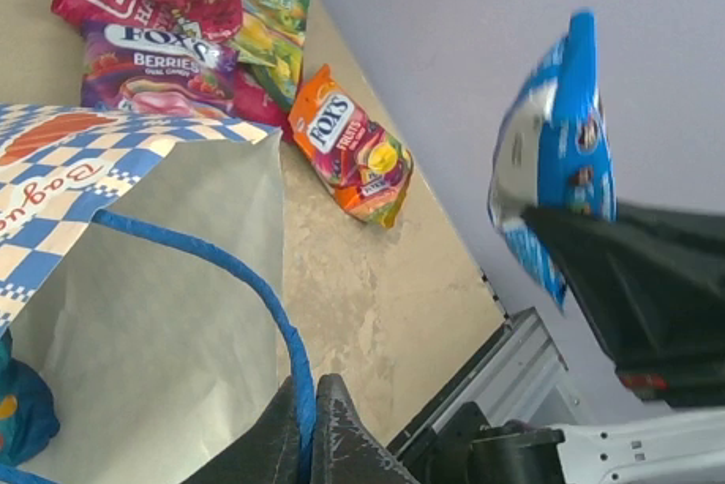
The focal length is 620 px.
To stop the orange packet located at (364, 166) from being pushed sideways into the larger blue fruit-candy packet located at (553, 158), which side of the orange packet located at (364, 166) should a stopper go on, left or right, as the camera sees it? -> right
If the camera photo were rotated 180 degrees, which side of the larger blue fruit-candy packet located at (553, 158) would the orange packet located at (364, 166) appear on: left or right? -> right
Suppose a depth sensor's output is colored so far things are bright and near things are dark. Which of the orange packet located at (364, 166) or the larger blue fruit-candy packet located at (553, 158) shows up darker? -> the larger blue fruit-candy packet
